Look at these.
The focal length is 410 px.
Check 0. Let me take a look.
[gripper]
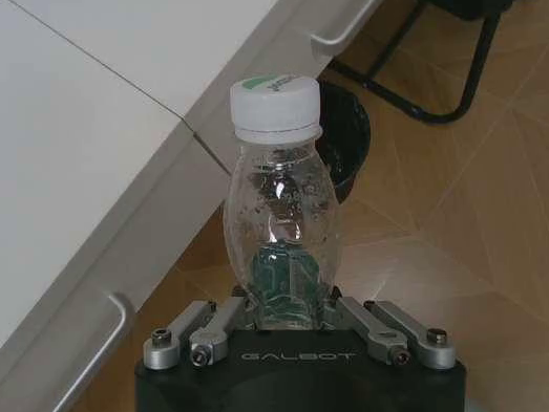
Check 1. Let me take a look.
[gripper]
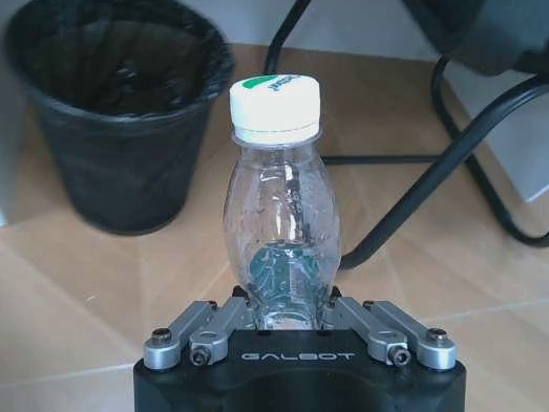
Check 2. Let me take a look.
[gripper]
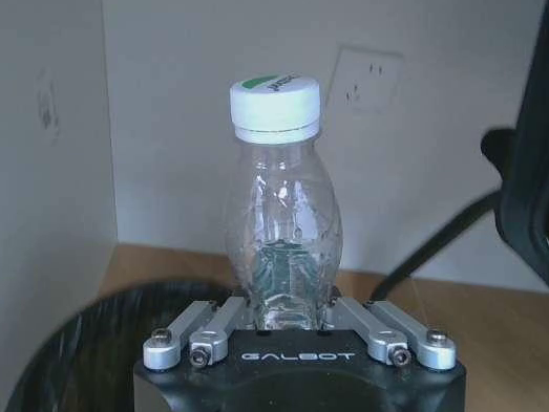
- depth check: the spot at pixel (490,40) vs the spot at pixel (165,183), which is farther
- I think the spot at pixel (165,183).
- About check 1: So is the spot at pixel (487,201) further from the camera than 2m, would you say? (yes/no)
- No
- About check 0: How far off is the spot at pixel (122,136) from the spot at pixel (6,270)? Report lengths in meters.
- Roughly 0.108m.
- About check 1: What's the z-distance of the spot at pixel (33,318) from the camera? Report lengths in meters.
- Somewhere near 0.512m.
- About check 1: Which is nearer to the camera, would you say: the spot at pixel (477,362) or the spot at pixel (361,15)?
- I'd say the spot at pixel (477,362).
